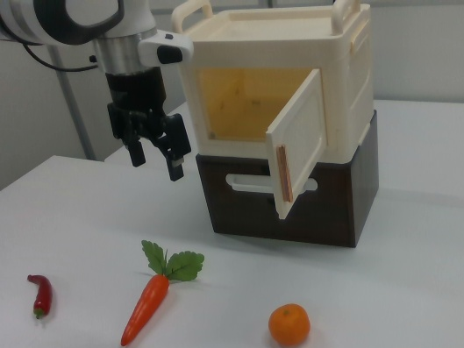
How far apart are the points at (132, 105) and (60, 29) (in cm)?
15.6
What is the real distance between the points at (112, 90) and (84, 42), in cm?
11.1
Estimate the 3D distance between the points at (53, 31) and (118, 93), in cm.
14.4
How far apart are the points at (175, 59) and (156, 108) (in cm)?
7.7
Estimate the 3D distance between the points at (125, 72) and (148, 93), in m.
0.043
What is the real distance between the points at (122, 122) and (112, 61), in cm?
14.4
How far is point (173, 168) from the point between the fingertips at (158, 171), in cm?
5.4
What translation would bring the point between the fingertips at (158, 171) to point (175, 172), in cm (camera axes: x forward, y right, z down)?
-4.3, 3.6, 0.4
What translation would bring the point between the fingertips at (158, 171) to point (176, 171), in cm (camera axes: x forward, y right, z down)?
-4.5, 3.8, 0.3
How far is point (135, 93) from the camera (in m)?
0.730
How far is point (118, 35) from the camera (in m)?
0.683
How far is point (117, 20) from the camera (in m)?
0.653
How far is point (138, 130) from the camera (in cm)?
79.4
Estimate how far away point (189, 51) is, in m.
0.719
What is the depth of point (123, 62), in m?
0.700
